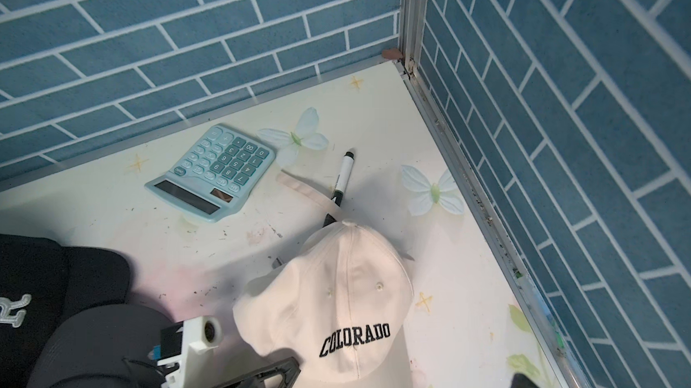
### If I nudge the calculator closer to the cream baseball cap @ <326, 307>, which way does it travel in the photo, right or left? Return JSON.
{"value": "right"}

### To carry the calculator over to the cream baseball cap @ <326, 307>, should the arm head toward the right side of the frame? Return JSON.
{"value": "yes"}

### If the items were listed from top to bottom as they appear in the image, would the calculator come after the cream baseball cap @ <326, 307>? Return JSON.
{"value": "no"}

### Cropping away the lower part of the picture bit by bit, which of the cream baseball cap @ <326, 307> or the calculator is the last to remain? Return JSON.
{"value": "the calculator"}

